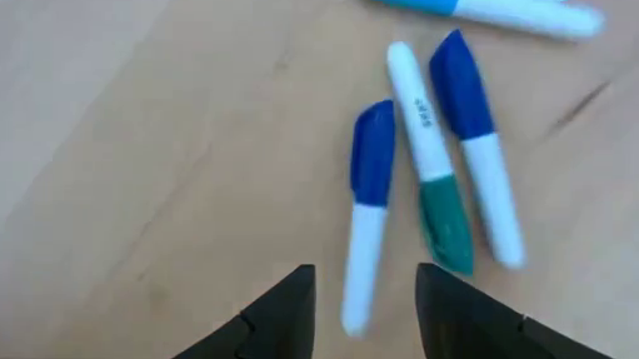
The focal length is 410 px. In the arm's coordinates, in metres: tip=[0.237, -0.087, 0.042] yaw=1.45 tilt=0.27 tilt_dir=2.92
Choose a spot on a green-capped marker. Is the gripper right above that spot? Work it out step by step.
Green-capped marker: pixel (444, 220)
Going straight down, the gripper lands at: (338, 247)
Error right in the picture ≈ 0.039 m
Error up in the picture ≈ 0.012 m
Picture right, in the arm's axes = (cos(yaw), sin(yaw)) = (cos(1.45), sin(1.45)) = (0.121, 0.993)
Picture up, in the arm's axes = (-sin(yaw), cos(yaw)) = (-0.993, 0.121)
Move = error right * picture right + error up * picture up = 0.039 * (0.121, 0.993) + 0.012 * (-0.993, 0.121) = (-0.007, 0.040) m
New position = tip + move = (0.237, -0.087) + (-0.007, 0.040) = (0.230, -0.047) m
Distance to move = sqrt((-0.007)^2 + 0.040^2) = 0.041 m
Lined up (within 0.02 m)? 0.041 >= 0.02, so no
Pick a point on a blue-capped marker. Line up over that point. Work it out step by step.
Blue-capped marker: pixel (375, 126)
Going straight down, the gripper lands at: (338, 247)
Error right in the picture ≈ 0.012 m
Error up in the picture ≈ 0.047 m
Picture right, in the arm's axes = (cos(yaw), sin(yaw)) = (cos(1.45), sin(1.45)) = (0.121, 0.993)
Picture up, in the arm's axes = (-sin(yaw), cos(yaw)) = (-0.993, 0.121)
Move = error right * picture right + error up * picture up = 0.012 * (0.121, 0.993) + 0.047 * (-0.993, 0.121) = (-0.045, 0.018) m
New position = tip + move = (0.237, -0.087) + (-0.045, 0.018) = (0.192, -0.069) m
Distance to move = sqrt((-0.045)^2 + 0.018^2) = 0.048 m
Lined up before the move (within 0.02 m)? 0.048 >= 0.02, so no
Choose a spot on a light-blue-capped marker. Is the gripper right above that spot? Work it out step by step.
Light-blue-capped marker: pixel (478, 1)
Going straight down, the gripper lands at: (338, 247)
Error right in the picture ≈ 0.048 m
Error up in the picture ≈ 0.090 m
Picture right, in the arm's axes = (cos(yaw), sin(yaw)) = (cos(1.45), sin(1.45)) = (0.121, 0.993)
Picture up, in the arm's axes = (-sin(yaw), cos(yaw)) = (-0.993, 0.121)
Move = error right * picture right + error up * picture up = 0.048 * (0.121, 0.993) + 0.090 * (-0.993, 0.121) = (-0.084, 0.059) m
New position = tip + move = (0.237, -0.087) + (-0.084, 0.059) = (0.153, -0.028) m
Distance to move = sqrt((-0.084)^2 + 0.059^2) = 0.103 m
Lined up (within 0.02 m)? 0.103 >= 0.02, so no
